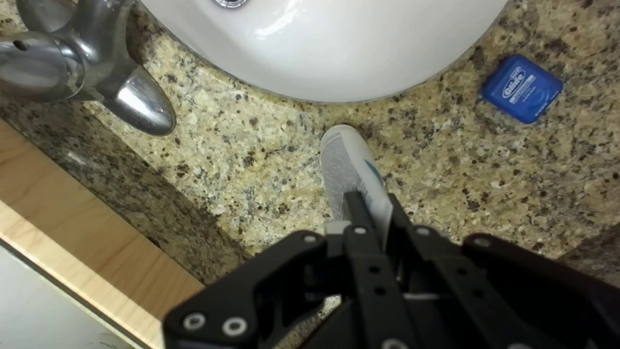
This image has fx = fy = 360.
Question: how wide would u say the blue floss box at (521, 88) is
Tell me briefly.
Answer: Measured across, the blue floss box at (521, 88) comes to 5.0cm.

Question: depth of the blue floss box at (521, 88)
Tell me briefly.
Answer: The blue floss box at (521, 88) is at a depth of 28.4cm.

Question: Estimate the camera's range to the faucet at (65, 59). Tell me briefly.
Answer: The depth of the faucet at (65, 59) is 24.8cm.

